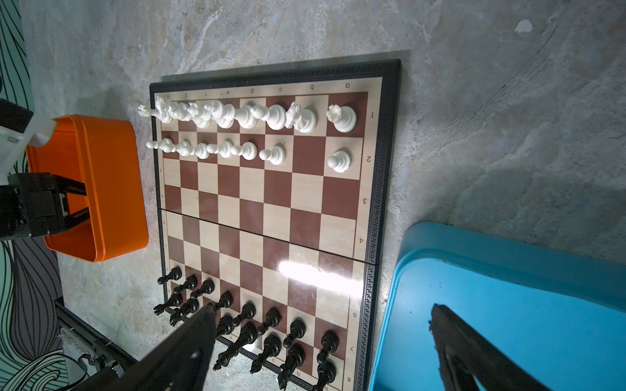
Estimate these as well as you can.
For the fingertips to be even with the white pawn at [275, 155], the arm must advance 13.1 cm.
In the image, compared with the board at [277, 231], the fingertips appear lower.
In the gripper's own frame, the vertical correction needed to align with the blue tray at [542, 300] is 3.9 cm down.
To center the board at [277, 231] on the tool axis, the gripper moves 4.1 cm left and 4.1 cm down.
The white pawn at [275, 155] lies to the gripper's left.
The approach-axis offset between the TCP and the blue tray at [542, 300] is 3.8 cm.
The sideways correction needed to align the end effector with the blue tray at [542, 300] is 14.9 cm right.
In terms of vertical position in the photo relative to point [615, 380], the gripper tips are further up.
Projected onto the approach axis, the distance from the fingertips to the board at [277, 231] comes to 11.4 cm.
